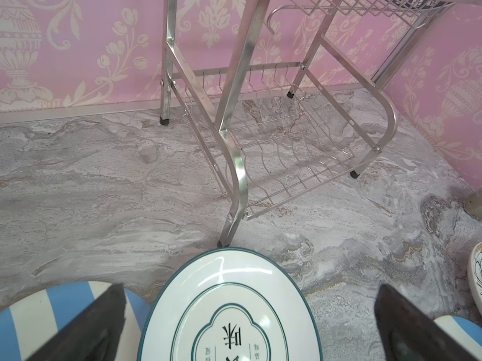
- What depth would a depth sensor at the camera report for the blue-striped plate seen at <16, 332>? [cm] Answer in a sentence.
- The distance between the lens and the blue-striped plate seen at <16, 332> is 24.2cm.
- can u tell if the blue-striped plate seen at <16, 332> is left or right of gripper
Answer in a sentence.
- For alignment with the blue-striped plate seen at <16, 332>, the direction of travel is left.
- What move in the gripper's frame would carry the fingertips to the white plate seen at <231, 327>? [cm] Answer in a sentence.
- In the end effector's own frame, reaching the white plate seen at <231, 327> takes a move of 2.0cm to the left, 21.8cm down and 12.2cm forward.
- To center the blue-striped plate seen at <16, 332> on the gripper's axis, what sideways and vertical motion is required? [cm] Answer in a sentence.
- To center the blue-striped plate seen at <16, 332> on the tool axis, the gripper moves 21.7cm to the left and 16.3cm down.
